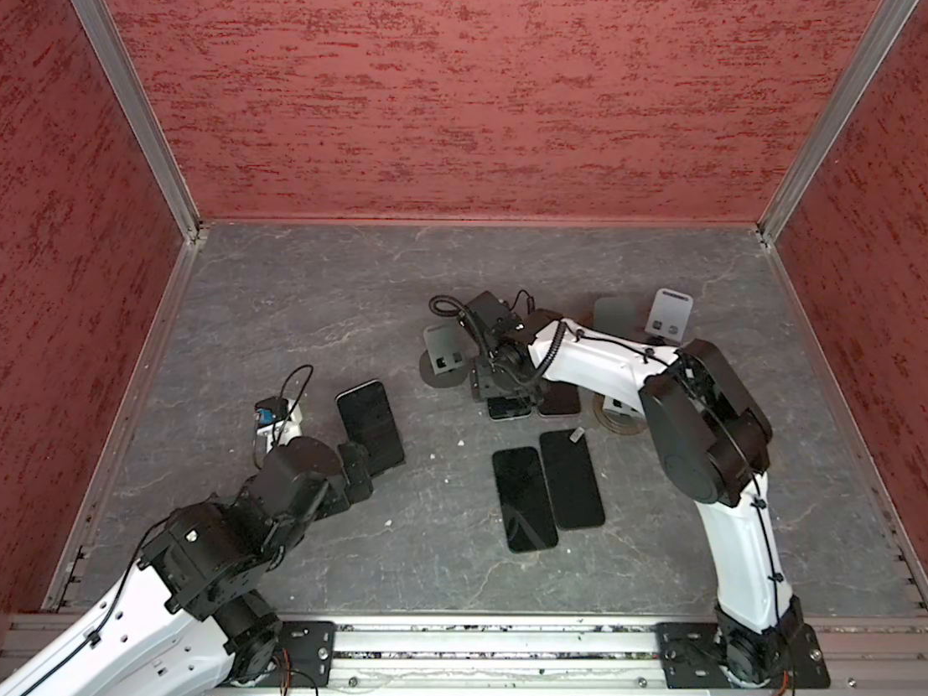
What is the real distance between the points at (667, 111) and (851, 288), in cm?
43.1
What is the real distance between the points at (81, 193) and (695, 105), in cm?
100.2
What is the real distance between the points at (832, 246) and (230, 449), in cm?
107.6
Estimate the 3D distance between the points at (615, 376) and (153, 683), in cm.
53.2
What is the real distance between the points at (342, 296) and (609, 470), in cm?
54.9
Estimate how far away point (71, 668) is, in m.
0.46
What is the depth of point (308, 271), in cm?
115.2
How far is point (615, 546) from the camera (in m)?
0.84
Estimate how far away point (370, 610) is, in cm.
79.6
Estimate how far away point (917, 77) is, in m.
0.89
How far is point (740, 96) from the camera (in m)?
1.03
